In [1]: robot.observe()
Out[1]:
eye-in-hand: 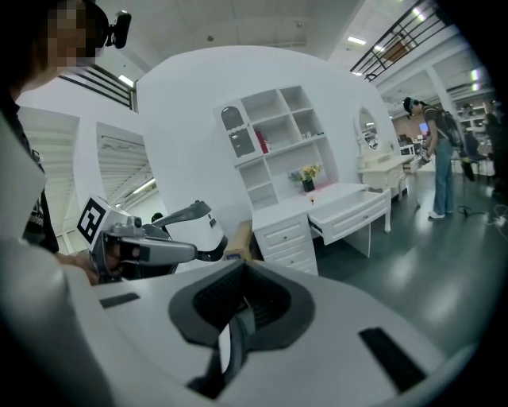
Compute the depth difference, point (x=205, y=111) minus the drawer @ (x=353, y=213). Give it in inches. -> 26.7
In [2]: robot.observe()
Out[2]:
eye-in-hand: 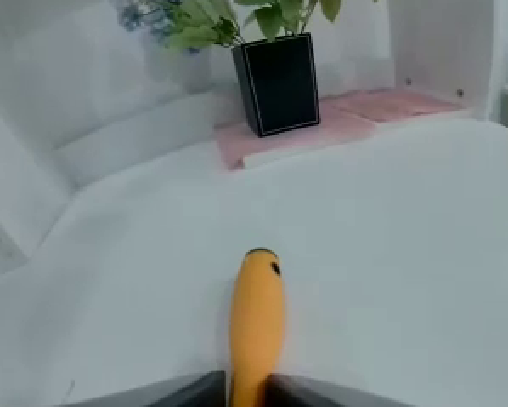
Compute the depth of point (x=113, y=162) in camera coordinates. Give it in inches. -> 17.6
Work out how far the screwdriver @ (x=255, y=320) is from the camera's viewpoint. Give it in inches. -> 4.5
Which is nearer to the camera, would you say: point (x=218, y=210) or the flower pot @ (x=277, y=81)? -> point (x=218, y=210)
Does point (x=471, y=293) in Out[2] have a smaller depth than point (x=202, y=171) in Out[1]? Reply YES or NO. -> YES
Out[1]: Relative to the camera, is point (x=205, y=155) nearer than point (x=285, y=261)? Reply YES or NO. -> NO
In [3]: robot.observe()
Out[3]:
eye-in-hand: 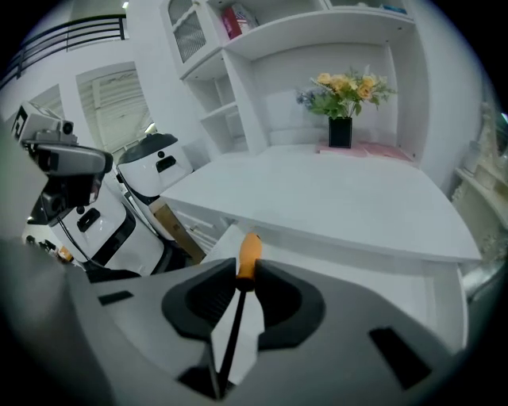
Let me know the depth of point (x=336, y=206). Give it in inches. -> 7.5
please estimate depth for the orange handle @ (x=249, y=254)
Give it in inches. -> 4.7
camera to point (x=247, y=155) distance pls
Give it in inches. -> 23.4
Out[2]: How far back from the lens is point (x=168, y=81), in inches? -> 17.2
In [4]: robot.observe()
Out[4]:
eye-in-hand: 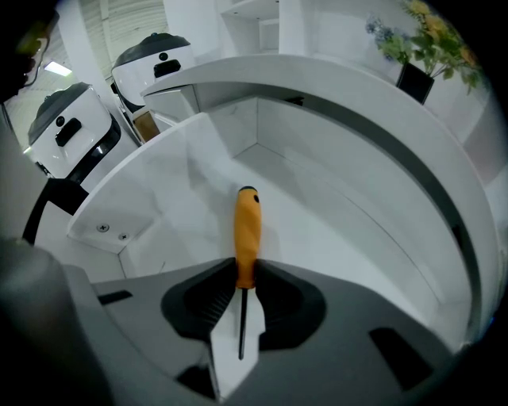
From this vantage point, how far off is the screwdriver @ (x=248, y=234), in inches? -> 4.3
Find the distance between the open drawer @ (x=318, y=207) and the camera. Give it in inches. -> 5.4
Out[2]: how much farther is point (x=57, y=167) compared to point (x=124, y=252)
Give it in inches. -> 6.9
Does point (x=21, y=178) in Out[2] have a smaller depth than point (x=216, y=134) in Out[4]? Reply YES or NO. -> NO
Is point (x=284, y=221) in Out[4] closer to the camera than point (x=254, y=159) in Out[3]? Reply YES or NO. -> YES
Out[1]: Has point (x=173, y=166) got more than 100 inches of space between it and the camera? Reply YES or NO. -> NO
